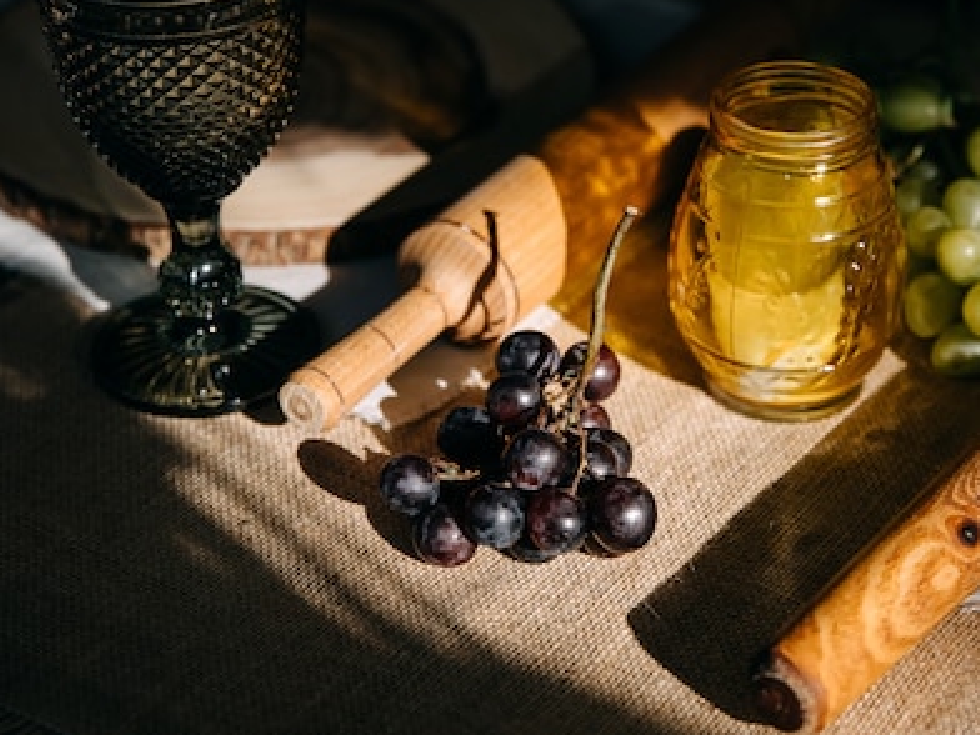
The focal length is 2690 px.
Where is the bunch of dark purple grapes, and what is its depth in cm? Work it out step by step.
Position in the image: (531, 456)
Edge pixels: (443, 563), (636, 211)
Span in the image = sqrt((636 - 443)**2 + (563 - 211)**2) = 401 px
Actual span ~ 11.5 cm
Depth = focal length * actual span / span in the image = 2690 * 11.5 / 401 = 77.1 cm
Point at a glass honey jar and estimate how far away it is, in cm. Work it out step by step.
Position in the image: (788, 241)
Edge pixels: (781, 418), (793, 61)
Span in the image = sqrt((793 - 781)**2 + (418 - 61)**2) = 357 px
Actual span ~ 10.7 cm
Depth = focal length * actual span / span in the image = 2690 * 10.7 / 357 = 80.6 cm
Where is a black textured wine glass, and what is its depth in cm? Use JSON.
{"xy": [186, 123], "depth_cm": 79.3}
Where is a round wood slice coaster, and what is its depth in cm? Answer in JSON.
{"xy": [353, 123], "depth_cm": 95.5}
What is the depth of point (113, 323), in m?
0.87
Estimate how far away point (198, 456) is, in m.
0.82
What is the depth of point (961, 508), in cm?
74.7
